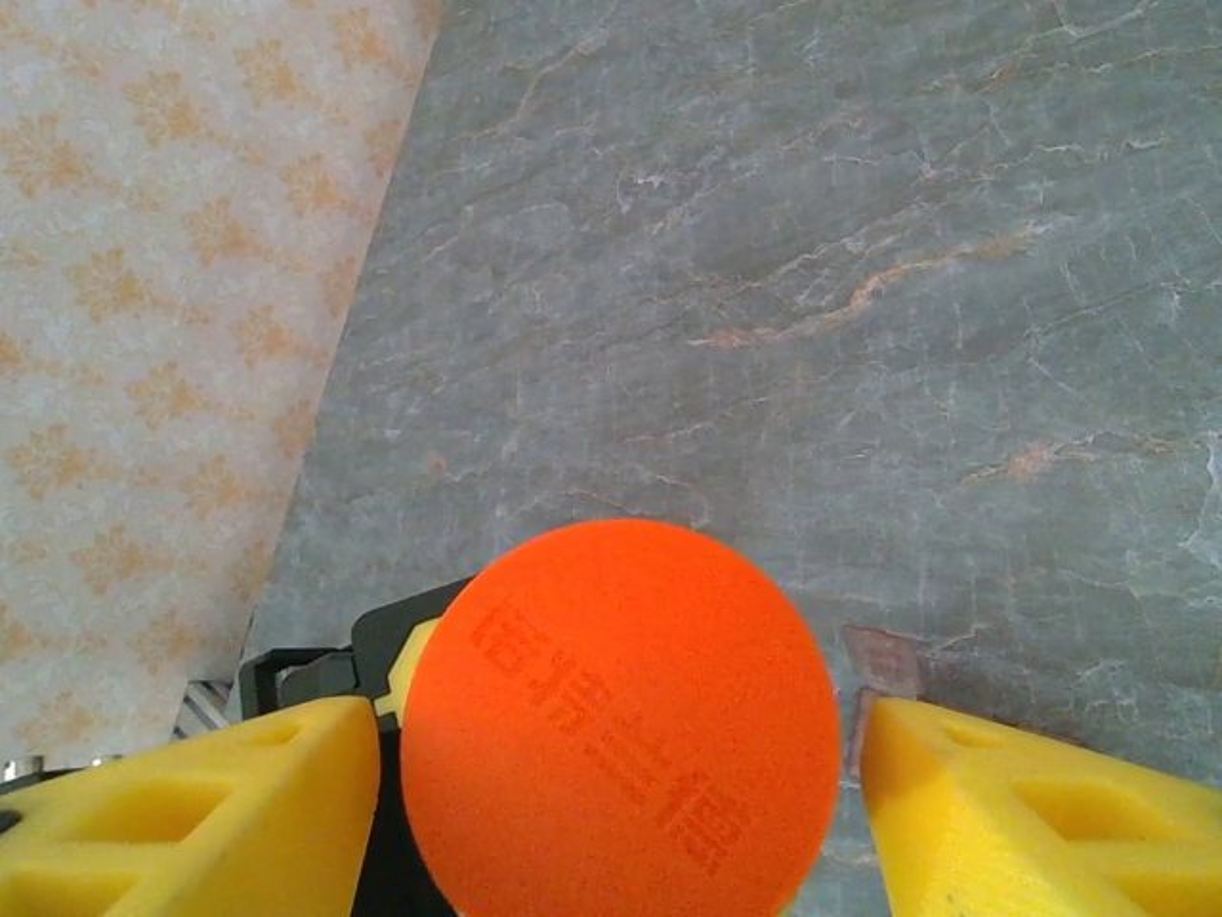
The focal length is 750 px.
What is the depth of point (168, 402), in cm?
62.1
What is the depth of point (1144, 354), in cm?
29.5
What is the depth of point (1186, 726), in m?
0.266
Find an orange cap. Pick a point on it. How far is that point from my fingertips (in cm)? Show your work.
Where the fingertips would meet: at (621, 733), depth ~ 9.3 cm
Orange cap: at (621, 749), depth ~ 8.2 cm
Ahead = object depth - fingertip depth = 8.2 - 9.3 = -1.1 cm
Right of the fingertips ~ 0.0 cm
Down from the fingertips ~ -0.2 cm
Distance = sqrt(ahead**2 + right**2 + down**2) = sqrt((-1.1)**2 + 0.0**2 + (-0.2)**2) = 1.1 cm
